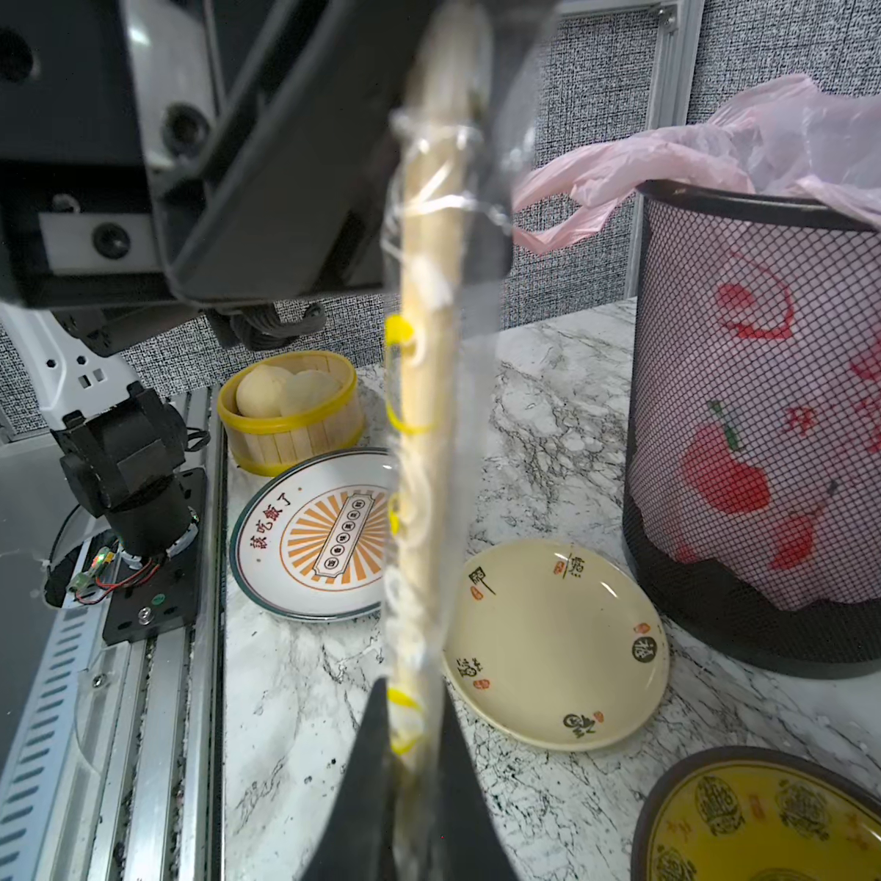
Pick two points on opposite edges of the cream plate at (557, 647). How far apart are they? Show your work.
Real size ≈ 14.5 cm
Edges: (536, 745), (583, 548)
Apparent size = √((583 − 536)² + (745 − 548)²) = 203 px
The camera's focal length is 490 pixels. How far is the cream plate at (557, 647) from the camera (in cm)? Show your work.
Depth = focal length × real size / apparent size = 490 × 14.5 / 203 = 35.0 cm
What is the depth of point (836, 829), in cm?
24.6
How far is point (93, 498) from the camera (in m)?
0.398
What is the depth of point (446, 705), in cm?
8.2
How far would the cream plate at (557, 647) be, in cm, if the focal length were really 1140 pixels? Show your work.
Depth = focal length × real size / apparent size = 1140 × 14.5 / 203 = 81.4 cm
